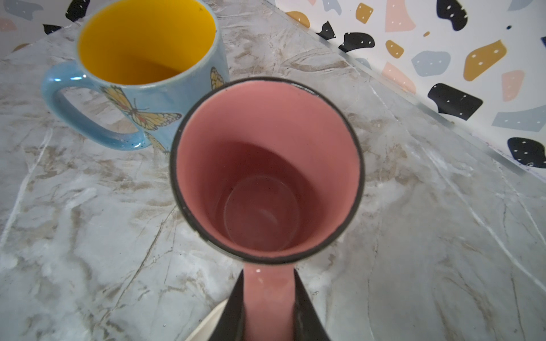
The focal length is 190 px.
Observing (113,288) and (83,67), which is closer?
(83,67)

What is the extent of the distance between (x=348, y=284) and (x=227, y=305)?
0.482 ft

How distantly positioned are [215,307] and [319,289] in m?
0.093

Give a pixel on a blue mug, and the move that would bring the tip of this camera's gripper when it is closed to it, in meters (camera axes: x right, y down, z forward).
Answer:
(165, 97), offset (-0.058, -0.089, 0.015)

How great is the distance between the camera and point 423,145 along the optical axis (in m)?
0.230

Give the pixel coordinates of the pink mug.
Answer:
(266, 165)

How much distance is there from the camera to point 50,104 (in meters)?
0.131

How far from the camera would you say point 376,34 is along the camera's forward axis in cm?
26.5

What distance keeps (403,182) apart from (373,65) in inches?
7.16

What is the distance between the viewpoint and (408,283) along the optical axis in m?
0.176

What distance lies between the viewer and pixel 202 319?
162mm

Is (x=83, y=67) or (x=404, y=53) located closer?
(x=83, y=67)

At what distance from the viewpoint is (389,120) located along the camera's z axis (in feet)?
0.792

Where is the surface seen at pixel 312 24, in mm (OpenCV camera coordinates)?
(74, -226, 319)

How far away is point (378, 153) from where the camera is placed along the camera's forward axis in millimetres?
224

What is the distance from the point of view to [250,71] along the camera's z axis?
0.264m

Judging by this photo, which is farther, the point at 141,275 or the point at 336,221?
the point at 141,275

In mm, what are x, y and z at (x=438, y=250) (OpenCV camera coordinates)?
(167, 75, 188)

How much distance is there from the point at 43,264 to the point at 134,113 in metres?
0.175
